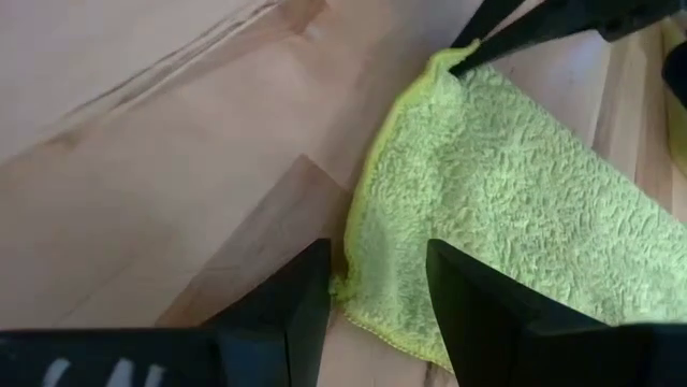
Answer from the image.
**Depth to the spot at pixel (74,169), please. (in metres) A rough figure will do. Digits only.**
0.08

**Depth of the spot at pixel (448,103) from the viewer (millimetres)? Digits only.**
153

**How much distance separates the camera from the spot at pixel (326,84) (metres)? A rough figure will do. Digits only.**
0.13

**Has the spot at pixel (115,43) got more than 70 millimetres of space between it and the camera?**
yes

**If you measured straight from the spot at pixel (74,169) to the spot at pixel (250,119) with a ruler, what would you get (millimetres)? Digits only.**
47

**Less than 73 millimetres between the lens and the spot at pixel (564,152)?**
no

